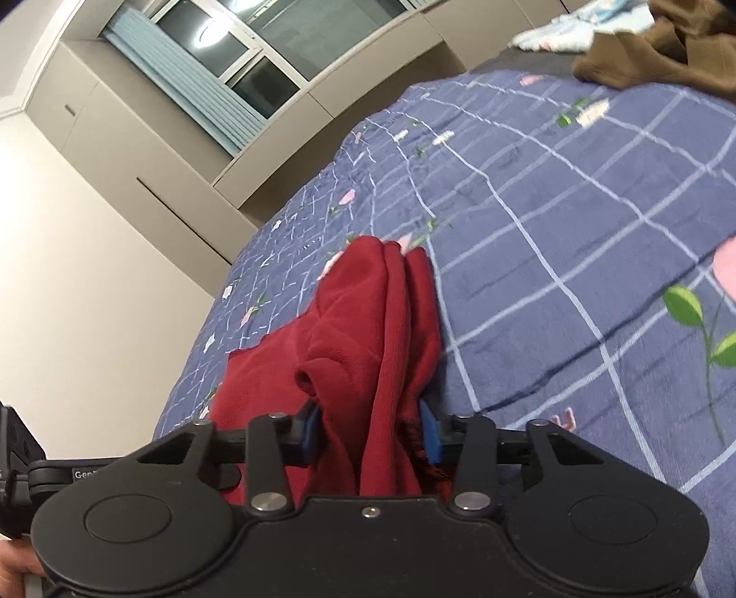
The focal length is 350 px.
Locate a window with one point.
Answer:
(247, 59)

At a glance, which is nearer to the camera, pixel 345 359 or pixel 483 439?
pixel 483 439

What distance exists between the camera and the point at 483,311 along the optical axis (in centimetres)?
18.8

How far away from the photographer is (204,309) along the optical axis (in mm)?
1867

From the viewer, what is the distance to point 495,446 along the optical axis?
7.7 centimetres

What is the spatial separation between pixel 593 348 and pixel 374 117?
110.8 centimetres

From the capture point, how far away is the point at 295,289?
504mm

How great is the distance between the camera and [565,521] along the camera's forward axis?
44 millimetres

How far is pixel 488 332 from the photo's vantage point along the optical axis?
0.177 metres

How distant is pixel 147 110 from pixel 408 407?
2.155 meters

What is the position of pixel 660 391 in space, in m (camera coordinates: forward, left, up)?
(0.093, -0.111, -0.033)

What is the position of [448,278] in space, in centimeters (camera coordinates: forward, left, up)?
(22.9, -5.4, 1.4)

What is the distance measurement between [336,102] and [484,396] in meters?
1.636

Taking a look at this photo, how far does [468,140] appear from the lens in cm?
39.9

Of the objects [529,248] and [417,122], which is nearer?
[529,248]

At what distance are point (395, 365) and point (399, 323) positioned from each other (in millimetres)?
26

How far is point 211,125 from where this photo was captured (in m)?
1.808

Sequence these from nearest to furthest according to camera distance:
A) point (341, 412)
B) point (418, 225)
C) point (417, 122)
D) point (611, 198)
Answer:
1. point (341, 412)
2. point (611, 198)
3. point (418, 225)
4. point (417, 122)
